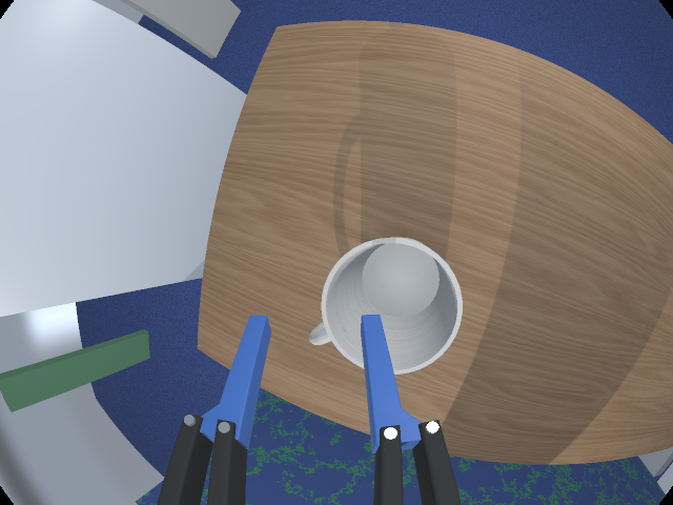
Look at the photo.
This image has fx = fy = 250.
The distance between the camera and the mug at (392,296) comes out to 24.9 centimetres.
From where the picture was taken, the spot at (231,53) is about 133.8 centimetres away.
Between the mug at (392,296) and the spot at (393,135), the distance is 16.6 centimetres.
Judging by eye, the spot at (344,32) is 24.7 centimetres from the camera.
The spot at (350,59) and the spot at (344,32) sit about 5.5 centimetres from each other.
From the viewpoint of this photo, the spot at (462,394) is 23.3 centimetres away.
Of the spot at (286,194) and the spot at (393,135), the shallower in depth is the spot at (393,135).
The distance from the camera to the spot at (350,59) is 24.8 centimetres.
